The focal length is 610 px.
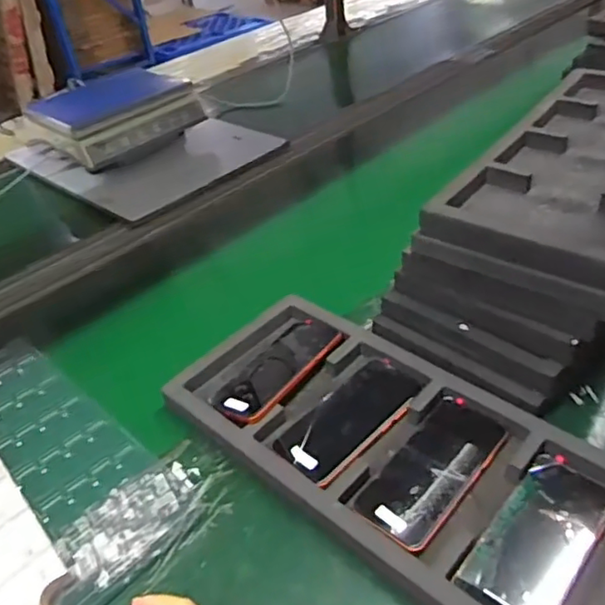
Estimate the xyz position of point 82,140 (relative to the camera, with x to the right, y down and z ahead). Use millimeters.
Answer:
(-425, -314, 1169)

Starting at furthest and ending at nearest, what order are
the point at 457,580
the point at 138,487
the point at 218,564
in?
1. the point at 138,487
2. the point at 218,564
3. the point at 457,580

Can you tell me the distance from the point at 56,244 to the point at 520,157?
105.0 centimetres

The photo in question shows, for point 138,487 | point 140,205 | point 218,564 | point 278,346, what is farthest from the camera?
point 140,205

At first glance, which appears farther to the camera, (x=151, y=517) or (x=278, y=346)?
(x=278, y=346)

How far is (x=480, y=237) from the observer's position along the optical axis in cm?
62.5

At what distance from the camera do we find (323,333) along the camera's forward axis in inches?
29.54

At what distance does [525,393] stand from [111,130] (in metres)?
0.95

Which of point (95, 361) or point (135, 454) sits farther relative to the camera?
point (95, 361)

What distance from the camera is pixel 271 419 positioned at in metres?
0.65

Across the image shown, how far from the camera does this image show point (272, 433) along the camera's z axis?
64.0cm

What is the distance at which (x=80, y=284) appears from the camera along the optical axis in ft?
4.63

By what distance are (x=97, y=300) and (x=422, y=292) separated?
3.126 ft

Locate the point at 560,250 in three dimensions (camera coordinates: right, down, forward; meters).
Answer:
(0.247, -0.050, 0.578)

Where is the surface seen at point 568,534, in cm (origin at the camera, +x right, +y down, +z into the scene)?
(23.4, 20.5, 53.4)

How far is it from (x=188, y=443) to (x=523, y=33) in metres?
1.78

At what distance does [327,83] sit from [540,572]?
5.865 ft

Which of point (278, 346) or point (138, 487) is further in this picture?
point (278, 346)

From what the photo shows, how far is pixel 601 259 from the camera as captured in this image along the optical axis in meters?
0.56

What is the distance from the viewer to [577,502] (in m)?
0.56

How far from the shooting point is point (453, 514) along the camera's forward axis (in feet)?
1.86

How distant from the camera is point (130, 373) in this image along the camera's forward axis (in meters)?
1.46

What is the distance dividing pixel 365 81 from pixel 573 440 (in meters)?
1.79
